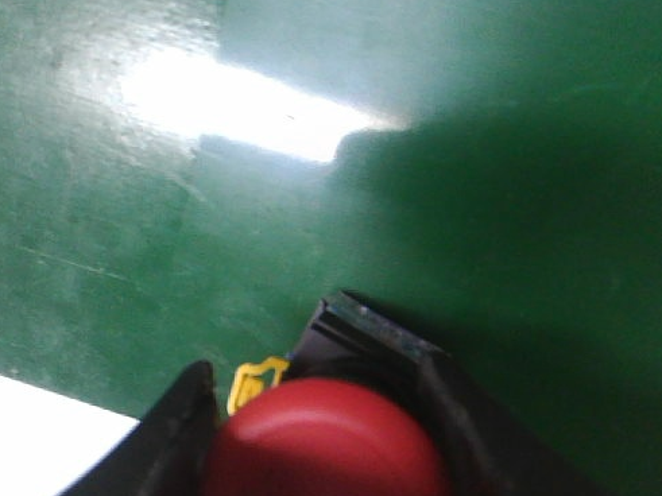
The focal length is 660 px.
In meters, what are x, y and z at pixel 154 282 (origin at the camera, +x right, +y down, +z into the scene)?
(-0.046, 0.009, 0.174)

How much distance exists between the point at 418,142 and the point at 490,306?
0.044m

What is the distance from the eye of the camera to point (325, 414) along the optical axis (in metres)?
0.089

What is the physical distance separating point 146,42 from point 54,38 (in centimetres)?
2.5

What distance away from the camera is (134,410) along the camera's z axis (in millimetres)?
181

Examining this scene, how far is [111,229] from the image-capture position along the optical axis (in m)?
0.173

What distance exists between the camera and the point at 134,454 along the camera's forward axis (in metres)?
0.083

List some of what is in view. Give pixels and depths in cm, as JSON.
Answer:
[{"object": "red button", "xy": [328, 476], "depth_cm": 8.7}, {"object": "belt", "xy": [88, 163], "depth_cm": 17.1}]

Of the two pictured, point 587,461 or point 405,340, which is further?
point 587,461

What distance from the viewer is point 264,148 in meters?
0.165

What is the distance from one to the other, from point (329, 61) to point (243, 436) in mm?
100

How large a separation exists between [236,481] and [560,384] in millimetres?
101

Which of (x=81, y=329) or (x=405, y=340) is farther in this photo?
(x=81, y=329)

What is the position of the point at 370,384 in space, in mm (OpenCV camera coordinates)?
(7, 23, 115)

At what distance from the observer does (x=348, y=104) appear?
0.161 m

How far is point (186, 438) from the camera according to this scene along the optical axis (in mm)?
89

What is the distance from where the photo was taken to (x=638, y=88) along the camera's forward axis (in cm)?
15.3

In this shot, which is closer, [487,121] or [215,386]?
[215,386]
